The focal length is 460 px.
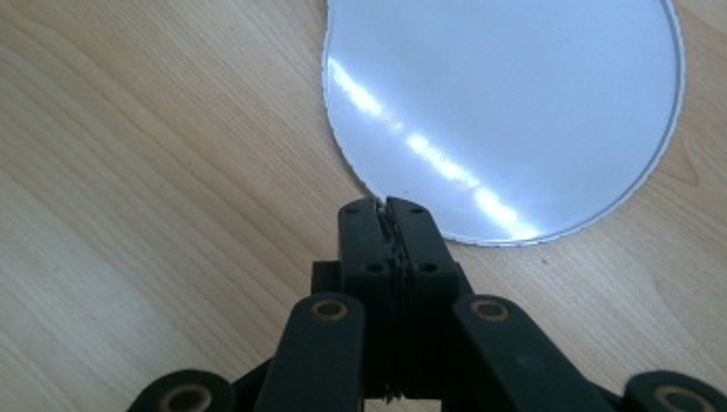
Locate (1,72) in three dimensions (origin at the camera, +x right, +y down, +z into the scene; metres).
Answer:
(-0.195, -0.072, 0.235)

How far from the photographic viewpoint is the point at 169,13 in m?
0.235

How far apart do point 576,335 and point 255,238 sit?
16.6cm

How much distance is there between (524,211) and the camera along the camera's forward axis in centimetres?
21.6

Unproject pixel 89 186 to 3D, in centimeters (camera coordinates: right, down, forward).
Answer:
(-14.4, -1.1, 23.2)

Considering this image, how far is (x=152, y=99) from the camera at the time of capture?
0.233 metres

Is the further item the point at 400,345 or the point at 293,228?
the point at 293,228

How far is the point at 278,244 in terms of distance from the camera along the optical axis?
0.754 feet

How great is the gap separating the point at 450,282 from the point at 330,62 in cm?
16.5

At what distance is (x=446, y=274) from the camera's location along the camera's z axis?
3.22 inches

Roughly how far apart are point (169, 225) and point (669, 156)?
0.828 ft

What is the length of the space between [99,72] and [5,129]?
60 millimetres

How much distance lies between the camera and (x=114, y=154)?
0.233m

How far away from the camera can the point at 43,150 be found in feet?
0.765

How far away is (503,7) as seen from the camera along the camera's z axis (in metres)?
0.224

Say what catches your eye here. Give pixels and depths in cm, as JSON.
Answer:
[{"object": "round white plate", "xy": [507, 85], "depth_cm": 22.2}]
